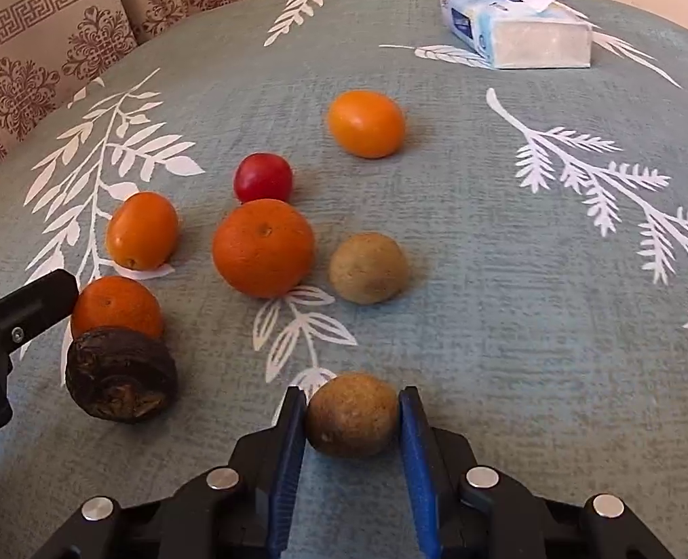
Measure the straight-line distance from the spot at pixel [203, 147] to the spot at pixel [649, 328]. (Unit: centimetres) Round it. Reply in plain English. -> The straight-line distance between the spot at pixel [203, 147] and the spot at pixel [649, 328] is 27 cm.
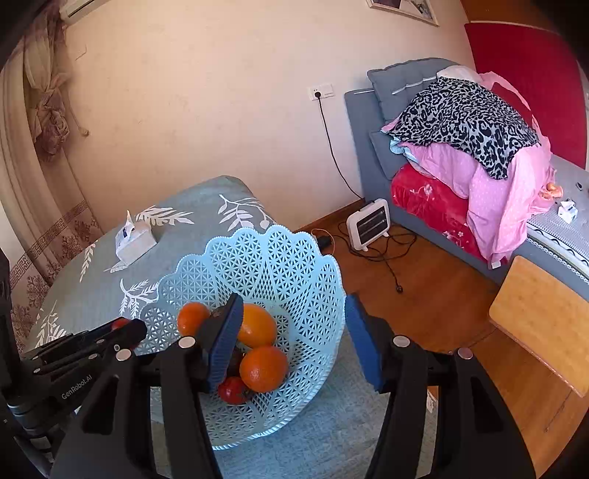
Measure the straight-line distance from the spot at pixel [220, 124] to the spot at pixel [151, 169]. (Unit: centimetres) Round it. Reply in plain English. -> The straight-line distance between the spot at pixel [220, 124] and the spot at pixel [151, 169] is 45 cm.
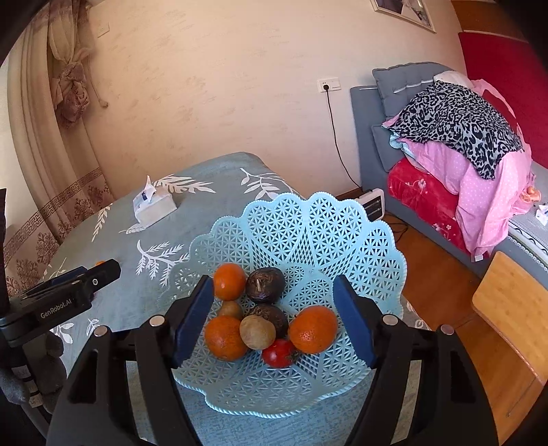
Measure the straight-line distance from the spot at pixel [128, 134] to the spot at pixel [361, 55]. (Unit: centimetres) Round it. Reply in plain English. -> The straight-line distance between the spot at pixel [128, 134] and the spot at pixel [361, 55] is 167 cm.
